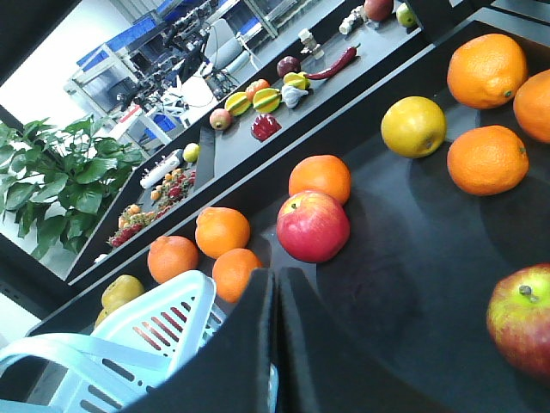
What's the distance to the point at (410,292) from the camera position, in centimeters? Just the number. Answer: 43.9
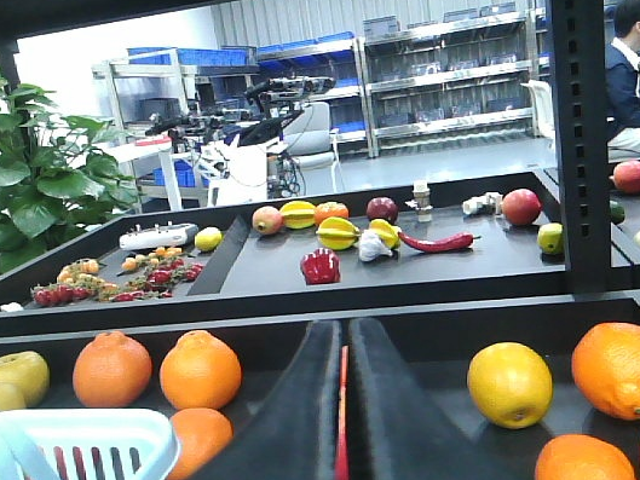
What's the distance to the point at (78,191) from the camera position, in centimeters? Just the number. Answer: 231.1
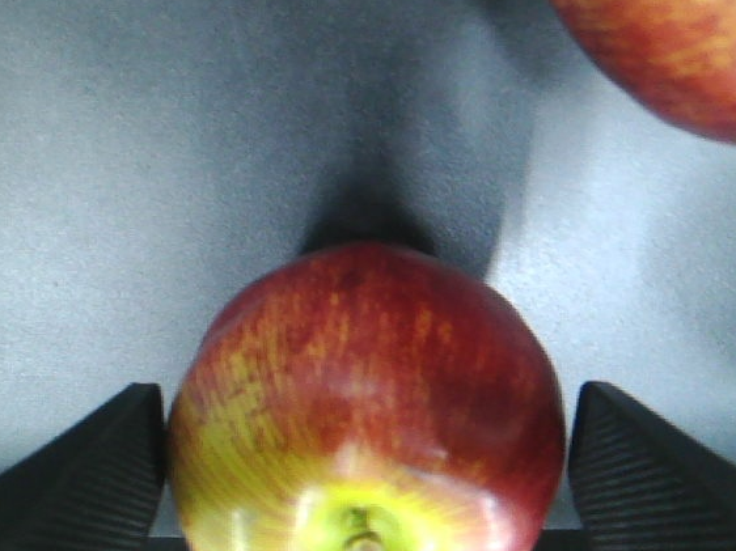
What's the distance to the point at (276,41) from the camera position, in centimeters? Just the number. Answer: 13.1
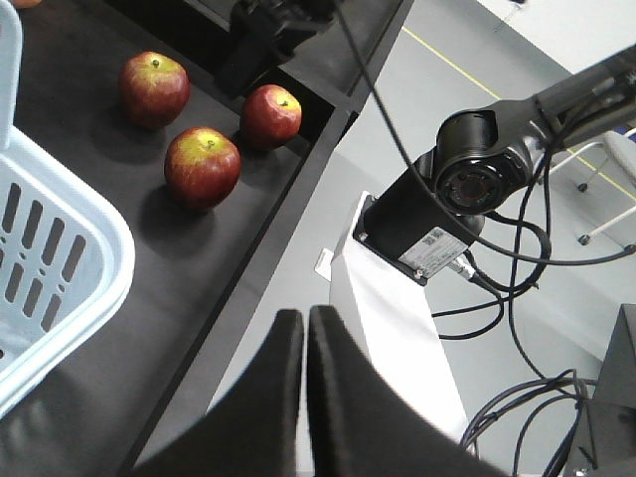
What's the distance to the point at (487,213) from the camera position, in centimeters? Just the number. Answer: 43.2
